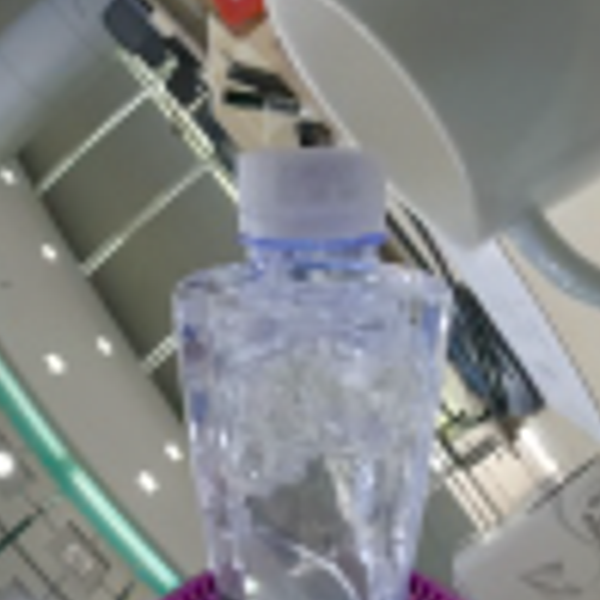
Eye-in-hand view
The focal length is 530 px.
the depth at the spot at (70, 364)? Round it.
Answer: 14 feet
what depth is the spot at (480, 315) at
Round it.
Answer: 2 feet
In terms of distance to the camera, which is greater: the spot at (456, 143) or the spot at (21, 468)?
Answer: the spot at (21, 468)
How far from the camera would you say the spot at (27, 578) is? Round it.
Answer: 7 feet
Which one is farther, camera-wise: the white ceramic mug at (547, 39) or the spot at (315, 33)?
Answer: the spot at (315, 33)
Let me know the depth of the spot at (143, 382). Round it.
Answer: 18 feet
